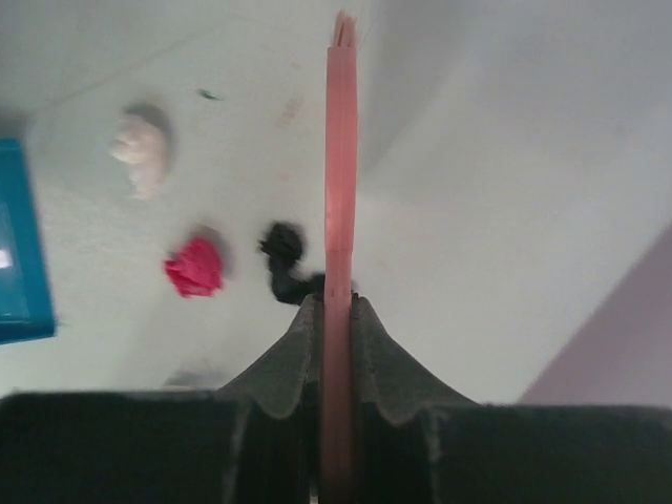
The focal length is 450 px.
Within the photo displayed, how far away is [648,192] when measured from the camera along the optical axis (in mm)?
353

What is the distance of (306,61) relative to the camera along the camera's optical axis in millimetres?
259

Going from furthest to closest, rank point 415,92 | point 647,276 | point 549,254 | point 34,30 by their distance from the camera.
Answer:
point 647,276, point 549,254, point 415,92, point 34,30

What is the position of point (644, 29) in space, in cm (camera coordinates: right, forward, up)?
(20.5, 29.4, 14.7)

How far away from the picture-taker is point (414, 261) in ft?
1.094

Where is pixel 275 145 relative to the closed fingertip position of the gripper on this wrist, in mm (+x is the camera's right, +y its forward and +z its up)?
(-37, 127, 82)

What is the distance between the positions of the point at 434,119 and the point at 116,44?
0.615 feet

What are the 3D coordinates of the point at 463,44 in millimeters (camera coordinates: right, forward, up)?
(78, 273, 126)

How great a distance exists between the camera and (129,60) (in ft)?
0.789

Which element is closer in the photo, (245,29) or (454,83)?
(245,29)

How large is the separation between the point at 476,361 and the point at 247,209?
0.785 ft

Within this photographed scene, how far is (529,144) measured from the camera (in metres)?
0.313

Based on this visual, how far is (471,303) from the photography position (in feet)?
1.189

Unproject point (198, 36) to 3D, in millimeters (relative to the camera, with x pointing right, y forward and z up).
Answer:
(-73, 242, 116)

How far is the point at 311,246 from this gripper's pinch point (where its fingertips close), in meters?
0.164

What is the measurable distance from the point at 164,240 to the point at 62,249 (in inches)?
2.34

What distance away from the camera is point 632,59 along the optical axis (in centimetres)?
30.2

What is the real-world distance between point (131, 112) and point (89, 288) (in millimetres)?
116

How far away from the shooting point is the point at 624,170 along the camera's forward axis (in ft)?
1.114

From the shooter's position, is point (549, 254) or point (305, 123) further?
point (549, 254)

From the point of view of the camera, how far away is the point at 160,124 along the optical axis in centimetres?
25.8

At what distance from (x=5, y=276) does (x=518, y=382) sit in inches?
16.08

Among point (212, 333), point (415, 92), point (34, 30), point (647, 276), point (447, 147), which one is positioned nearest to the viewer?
point (34, 30)

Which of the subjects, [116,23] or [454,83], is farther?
[454,83]

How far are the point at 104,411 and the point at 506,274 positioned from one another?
1.177ft

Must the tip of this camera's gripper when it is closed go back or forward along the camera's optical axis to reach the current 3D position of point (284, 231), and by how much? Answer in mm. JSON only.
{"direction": "forward", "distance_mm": 150}

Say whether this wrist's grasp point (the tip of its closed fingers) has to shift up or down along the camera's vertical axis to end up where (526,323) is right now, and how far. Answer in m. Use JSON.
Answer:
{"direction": "down", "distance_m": 0.045}
